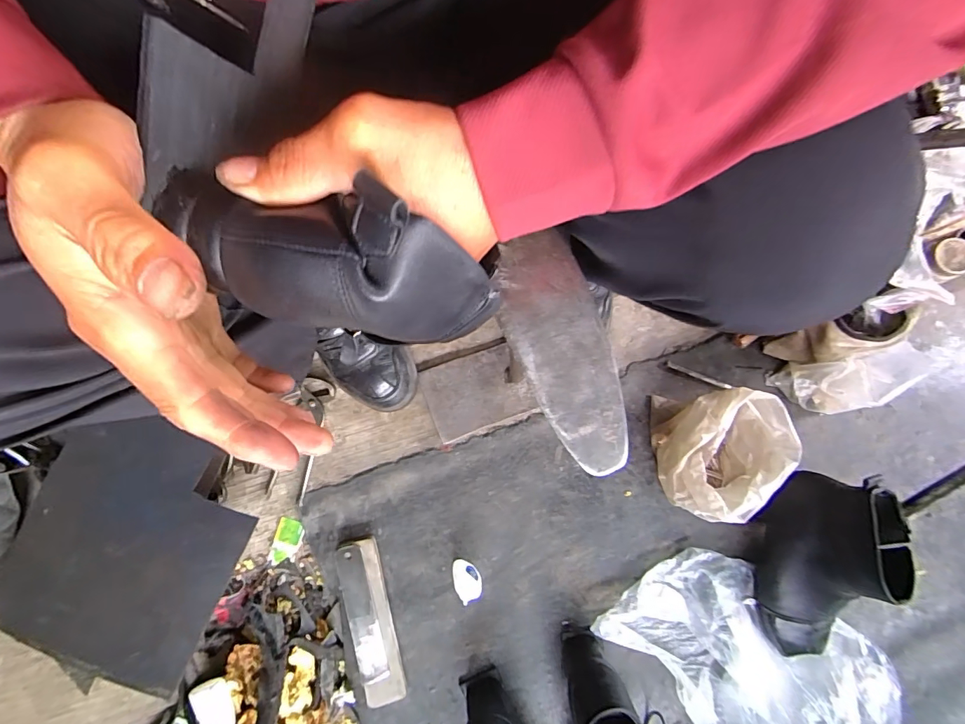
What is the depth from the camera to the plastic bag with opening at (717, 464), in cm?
54.0
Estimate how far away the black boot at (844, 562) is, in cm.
50.6
